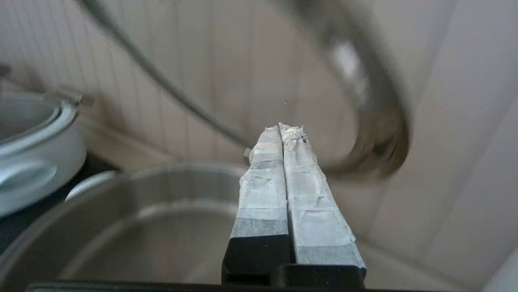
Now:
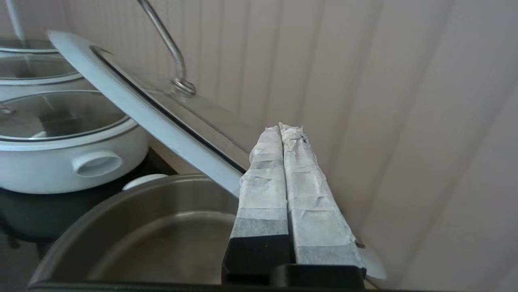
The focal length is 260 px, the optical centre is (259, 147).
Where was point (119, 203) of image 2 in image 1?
[69, 210]
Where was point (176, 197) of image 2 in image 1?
[135, 195]
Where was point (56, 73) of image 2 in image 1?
out of view
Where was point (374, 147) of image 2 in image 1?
[335, 103]
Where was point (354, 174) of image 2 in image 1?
[319, 134]
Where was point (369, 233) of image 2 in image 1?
[341, 189]
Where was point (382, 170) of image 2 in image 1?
[345, 124]
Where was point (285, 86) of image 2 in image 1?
[235, 56]
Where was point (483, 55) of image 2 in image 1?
out of view
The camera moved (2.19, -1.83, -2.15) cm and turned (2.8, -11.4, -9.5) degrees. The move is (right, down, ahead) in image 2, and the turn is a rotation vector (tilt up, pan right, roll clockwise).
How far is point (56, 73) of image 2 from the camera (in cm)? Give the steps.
Match in image 1: out of view, so can't triangulate
Depth ≈ 88.0 cm
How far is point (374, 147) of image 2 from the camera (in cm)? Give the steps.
Match in image 1: (335, 103)
Lens distortion: small
Without the rotation = (335, 103) rotated by (-2.8, 11.4, 9.5) degrees = (400, 131)
Disparity in x = 400 − 374 = 26 px
Pixels from centre = 400 − 259 = 141 px
Depth = (focal length × move right − pixels from centre × move ahead) / disparity = (260 × 2.19 − 141 × (-2.15)) / 26 = (569.4 − (-303.15)) / 26 = 872.55 / 26 = 33.6 cm
